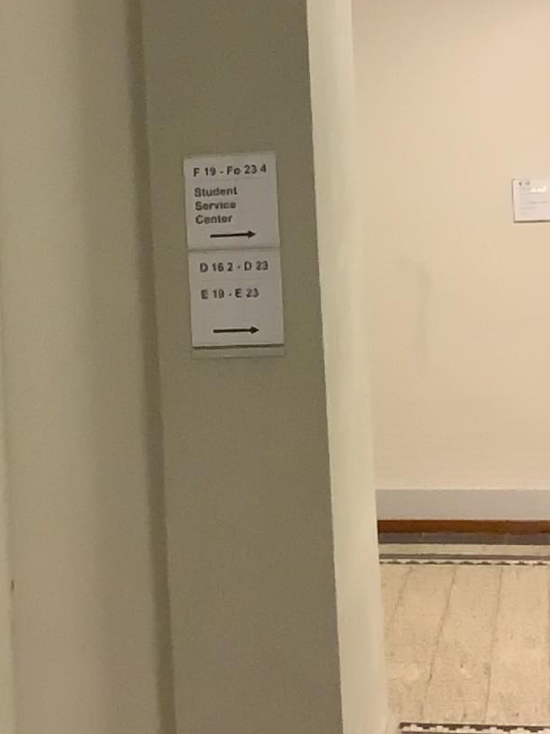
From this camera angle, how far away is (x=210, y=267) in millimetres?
3207

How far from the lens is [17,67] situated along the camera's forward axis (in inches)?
95.6

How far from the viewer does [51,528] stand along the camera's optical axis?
255 cm

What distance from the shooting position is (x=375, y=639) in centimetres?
340

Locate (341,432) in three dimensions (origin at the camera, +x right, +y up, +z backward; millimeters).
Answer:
(148, -145, -3345)

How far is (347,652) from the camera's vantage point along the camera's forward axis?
331 cm

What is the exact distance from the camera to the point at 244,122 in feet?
10.5

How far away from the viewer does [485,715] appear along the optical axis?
186 inches

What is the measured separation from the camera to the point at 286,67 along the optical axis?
10.4ft

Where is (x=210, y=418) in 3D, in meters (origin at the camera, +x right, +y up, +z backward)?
(-0.14, -0.11, -3.26)

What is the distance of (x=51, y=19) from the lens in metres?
2.57
